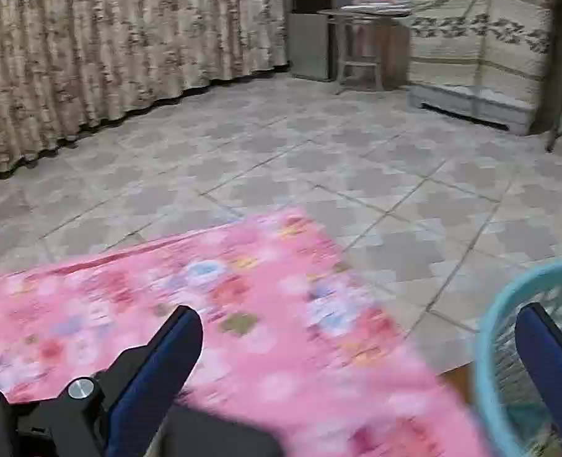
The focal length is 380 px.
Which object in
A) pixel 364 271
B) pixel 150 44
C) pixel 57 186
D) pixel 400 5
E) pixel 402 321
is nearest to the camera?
pixel 402 321

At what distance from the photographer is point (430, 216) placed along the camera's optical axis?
118.2 centimetres

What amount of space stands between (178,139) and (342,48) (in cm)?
129.1

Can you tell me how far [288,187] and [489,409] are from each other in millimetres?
1257

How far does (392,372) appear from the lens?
245 mm

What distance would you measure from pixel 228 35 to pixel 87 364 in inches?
103.00

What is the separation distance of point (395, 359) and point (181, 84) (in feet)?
8.293

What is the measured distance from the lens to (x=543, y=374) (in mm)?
75

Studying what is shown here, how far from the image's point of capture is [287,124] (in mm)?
1927

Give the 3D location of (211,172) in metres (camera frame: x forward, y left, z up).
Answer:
(1.566, 0.292, 0.228)

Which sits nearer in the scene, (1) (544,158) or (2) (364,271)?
(2) (364,271)

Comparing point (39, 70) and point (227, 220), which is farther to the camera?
point (39, 70)

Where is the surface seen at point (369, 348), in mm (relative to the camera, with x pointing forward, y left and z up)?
(265, -62, -88)

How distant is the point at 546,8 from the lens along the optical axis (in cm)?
123.4

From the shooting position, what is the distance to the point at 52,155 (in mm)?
1949

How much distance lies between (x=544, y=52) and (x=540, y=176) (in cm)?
66.3

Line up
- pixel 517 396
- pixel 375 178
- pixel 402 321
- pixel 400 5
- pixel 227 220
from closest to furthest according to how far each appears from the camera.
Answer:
pixel 517 396 < pixel 402 321 < pixel 227 220 < pixel 375 178 < pixel 400 5

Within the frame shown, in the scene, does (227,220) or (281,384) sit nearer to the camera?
(281,384)

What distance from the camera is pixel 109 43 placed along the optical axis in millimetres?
1944

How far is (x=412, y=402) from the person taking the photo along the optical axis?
224 millimetres

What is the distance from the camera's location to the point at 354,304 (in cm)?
30.3

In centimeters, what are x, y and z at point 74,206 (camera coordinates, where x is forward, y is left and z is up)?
(144.7, 87.9, 7.6)

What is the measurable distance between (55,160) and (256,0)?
174.5 centimetres
